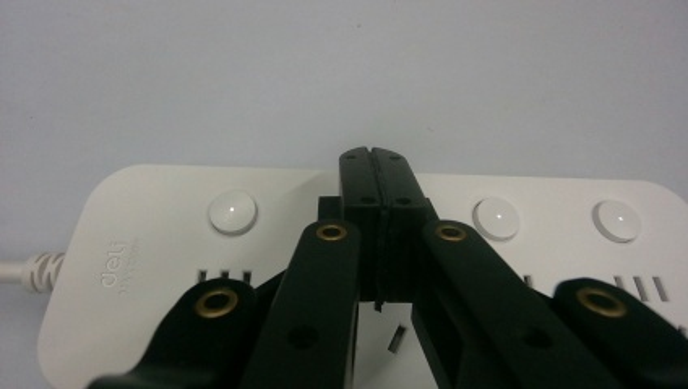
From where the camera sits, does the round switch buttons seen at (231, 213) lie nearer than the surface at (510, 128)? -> Yep.
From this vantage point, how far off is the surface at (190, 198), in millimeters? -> I'd estimate 111 millimeters.
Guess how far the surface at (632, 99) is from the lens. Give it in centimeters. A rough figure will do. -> The camera is 19 centimeters from the surface at (632, 99).
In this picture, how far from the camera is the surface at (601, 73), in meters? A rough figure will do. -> Looks like 0.20 meters.
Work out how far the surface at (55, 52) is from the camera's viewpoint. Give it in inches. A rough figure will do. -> About 7 inches.
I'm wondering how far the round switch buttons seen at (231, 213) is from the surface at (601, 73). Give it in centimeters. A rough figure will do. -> Around 22 centimeters.
